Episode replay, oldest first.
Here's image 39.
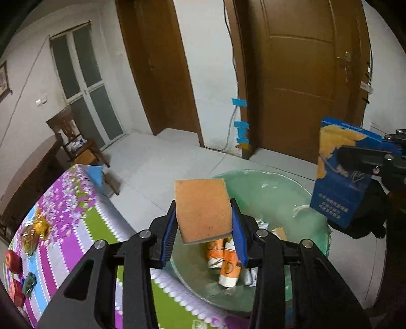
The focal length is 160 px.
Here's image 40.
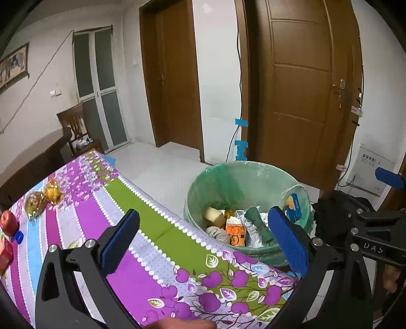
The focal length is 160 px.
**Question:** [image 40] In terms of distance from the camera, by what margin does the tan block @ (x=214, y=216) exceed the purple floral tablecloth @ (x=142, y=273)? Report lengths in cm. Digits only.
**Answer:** 18

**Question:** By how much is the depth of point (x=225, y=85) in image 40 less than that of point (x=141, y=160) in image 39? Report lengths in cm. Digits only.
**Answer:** 52

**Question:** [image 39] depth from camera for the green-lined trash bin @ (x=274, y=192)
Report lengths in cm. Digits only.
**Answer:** 28

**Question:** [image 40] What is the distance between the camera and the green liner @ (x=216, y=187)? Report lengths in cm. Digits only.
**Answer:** 39

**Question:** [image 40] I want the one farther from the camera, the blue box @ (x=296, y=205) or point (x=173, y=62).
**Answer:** point (x=173, y=62)

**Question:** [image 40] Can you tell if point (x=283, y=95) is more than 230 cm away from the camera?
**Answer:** no

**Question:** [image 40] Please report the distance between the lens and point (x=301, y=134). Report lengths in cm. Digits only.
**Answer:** 115

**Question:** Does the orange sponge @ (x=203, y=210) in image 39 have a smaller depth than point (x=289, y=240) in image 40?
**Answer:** no

